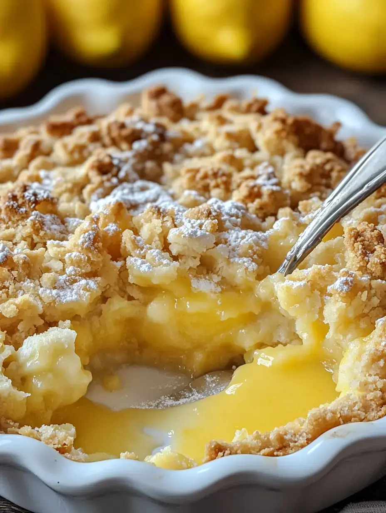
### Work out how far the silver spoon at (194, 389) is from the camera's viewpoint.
The depth of the silver spoon at (194, 389) is 506 mm.

